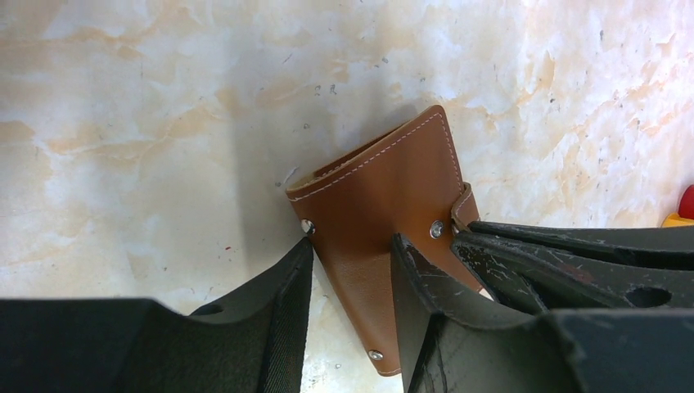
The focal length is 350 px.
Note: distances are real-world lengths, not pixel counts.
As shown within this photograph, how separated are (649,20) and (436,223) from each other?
233 millimetres

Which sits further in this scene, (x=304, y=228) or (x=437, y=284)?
(x=304, y=228)

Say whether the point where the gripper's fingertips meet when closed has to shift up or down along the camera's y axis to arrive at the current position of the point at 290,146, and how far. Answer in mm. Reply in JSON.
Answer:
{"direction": "up", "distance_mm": 39}

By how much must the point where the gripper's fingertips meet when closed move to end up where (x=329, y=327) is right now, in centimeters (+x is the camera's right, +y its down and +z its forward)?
(-1.1, 4.2, 1.7)

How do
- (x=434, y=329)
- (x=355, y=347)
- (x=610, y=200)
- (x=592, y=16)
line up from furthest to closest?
(x=610, y=200) → (x=592, y=16) → (x=355, y=347) → (x=434, y=329)

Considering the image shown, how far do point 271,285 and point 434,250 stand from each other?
95mm

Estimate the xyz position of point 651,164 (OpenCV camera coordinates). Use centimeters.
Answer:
(24.3, -2.6, 28.4)

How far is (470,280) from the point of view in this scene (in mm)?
180

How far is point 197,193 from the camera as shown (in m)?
0.13

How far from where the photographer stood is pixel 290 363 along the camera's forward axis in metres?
0.09

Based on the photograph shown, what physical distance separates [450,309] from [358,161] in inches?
3.00

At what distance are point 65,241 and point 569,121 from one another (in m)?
0.26

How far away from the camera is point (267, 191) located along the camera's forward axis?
141 mm

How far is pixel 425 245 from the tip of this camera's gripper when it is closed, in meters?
0.04

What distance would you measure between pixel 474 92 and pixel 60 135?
0.17 m

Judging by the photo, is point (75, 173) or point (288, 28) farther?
point (288, 28)

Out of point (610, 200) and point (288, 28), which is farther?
point (610, 200)

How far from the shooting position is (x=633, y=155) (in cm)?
26.8

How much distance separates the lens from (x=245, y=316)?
6.6 cm

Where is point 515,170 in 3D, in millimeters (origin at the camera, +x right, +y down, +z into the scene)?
(96, -15, 208)

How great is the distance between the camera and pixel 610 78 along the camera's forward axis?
9.32 inches

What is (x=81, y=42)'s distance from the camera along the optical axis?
10.6 centimetres

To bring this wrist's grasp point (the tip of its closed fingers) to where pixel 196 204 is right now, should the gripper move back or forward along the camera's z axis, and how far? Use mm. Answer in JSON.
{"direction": "back", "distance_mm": 20}

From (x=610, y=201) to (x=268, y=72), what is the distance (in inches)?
10.52

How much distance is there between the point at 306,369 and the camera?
165 mm

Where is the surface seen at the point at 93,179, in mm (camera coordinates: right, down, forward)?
(-84, -5, 113)

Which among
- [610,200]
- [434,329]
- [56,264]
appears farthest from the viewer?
[610,200]
